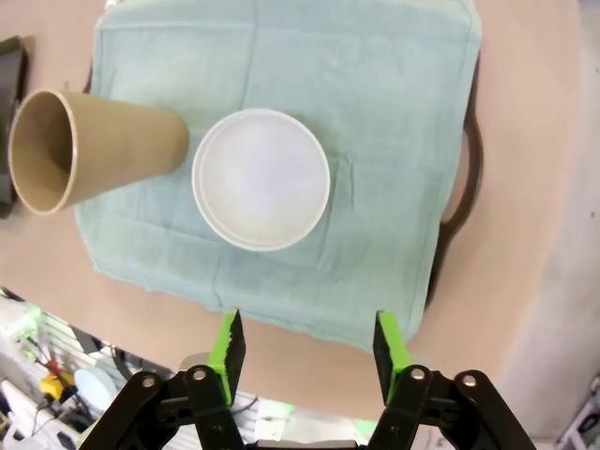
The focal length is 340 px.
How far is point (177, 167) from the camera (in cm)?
32.2
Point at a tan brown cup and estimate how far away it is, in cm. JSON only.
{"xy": [78, 145], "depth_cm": 16.5}
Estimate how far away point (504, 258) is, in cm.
29.5
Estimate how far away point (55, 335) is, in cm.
66.3
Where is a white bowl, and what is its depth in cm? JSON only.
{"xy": [261, 182], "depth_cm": 30.7}
